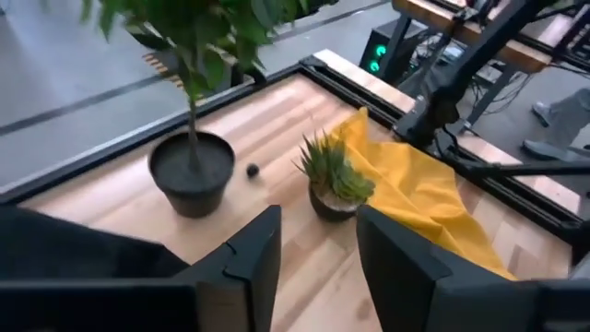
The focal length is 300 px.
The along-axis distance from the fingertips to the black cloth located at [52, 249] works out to 23 cm.
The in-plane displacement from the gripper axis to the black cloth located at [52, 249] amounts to 33 cm to the left and 18 cm down.
